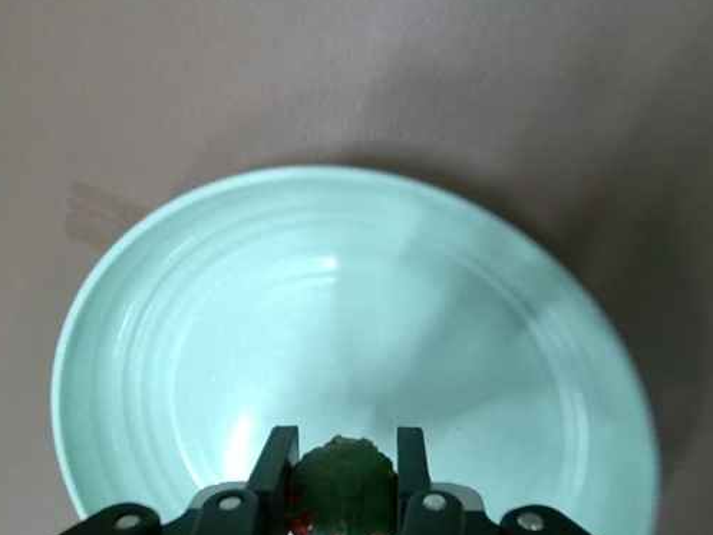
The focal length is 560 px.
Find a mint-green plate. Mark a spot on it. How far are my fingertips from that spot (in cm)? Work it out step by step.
Where the fingertips would meet: pixel (345, 460), depth: about 16.4 cm
Mint-green plate: pixel (326, 300), depth: about 18.2 cm
Forward = object depth - fingertip depth = 18.2 - 16.4 = 1.8 cm
Right of the fingertips: about -0.7 cm
Down from the fingertips: about -4.6 cm
Distance = sqrt(forward^2 + right^2 + down^2) = sqrt(1.8^2 + (-0.7)^2 + (-4.6)^2) = 5.0 cm
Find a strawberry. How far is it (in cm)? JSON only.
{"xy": [342, 512], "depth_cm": 13.0}
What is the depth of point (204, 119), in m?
0.182
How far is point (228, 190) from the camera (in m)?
0.162
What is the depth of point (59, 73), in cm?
18.8
